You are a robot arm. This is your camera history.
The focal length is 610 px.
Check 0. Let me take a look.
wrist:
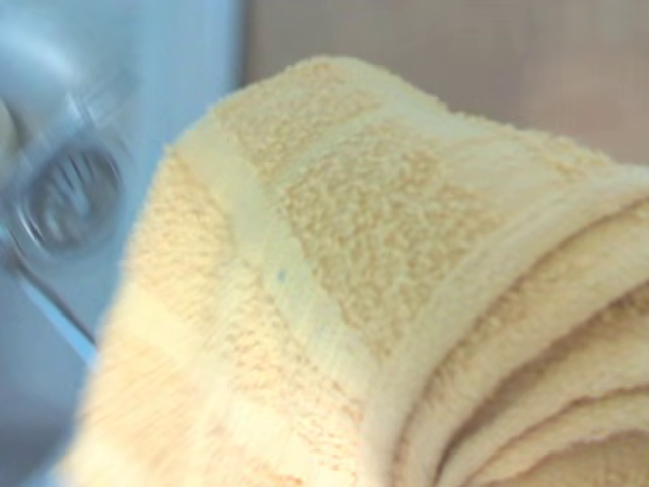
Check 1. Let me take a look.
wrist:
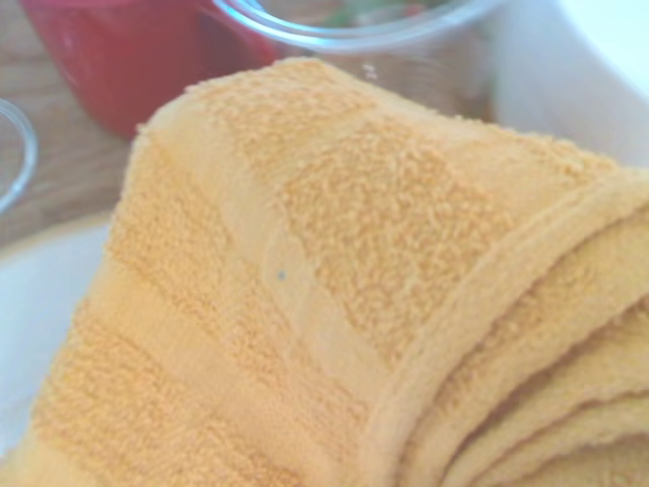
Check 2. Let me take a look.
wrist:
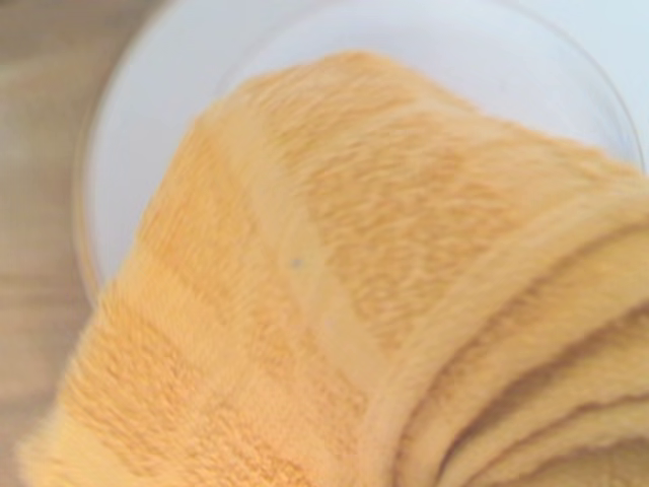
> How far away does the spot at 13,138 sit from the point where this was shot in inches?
10.8 inches
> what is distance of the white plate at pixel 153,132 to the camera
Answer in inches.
10.8 inches
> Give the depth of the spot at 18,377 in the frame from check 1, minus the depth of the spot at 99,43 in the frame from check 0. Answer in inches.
-2.3 inches
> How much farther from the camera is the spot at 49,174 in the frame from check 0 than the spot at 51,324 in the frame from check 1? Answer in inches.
1.6 inches
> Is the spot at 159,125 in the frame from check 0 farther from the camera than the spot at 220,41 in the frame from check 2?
no
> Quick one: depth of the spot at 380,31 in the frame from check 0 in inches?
9.1 inches
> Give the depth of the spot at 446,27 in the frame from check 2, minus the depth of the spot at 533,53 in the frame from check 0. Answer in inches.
2.9 inches
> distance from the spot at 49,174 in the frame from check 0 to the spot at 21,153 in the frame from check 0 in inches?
0.7 inches
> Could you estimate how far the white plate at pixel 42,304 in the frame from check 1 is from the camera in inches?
8.4 inches
